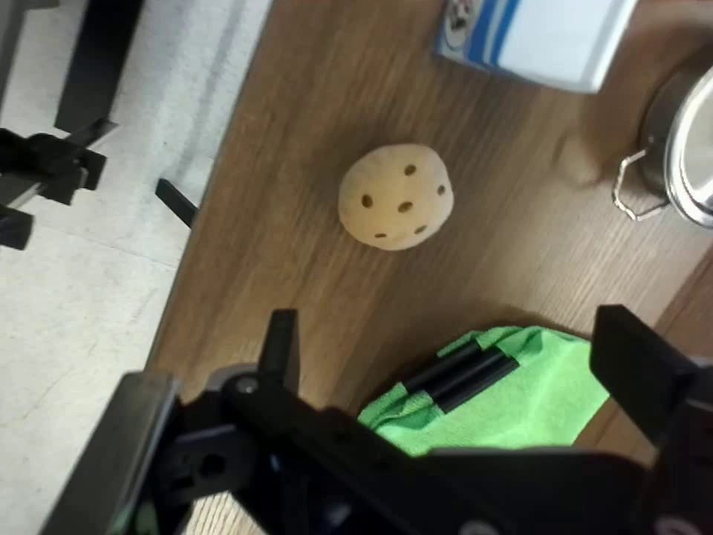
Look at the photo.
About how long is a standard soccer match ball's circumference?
About 70 cm
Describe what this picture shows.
A gripper camera looks down at a brown wood-grain surface holding a tan spotted rounded object, a green cloth with black strips on it, a blue and white item and a shiny metal container.
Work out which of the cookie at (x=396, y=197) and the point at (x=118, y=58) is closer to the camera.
The cookie at (x=396, y=197), I think.
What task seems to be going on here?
The gripper seems to be handling or moving objects on a wooden surface, though the exact goal isn't clear.
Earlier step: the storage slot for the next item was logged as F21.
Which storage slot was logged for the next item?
Slot F21
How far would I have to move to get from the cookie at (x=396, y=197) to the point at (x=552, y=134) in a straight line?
About 95 millimetres.
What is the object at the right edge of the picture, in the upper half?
It is a round, shiny metal container with a wire clasp on its side.
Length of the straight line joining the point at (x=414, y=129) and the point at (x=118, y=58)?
I'd say 796 millimetres.
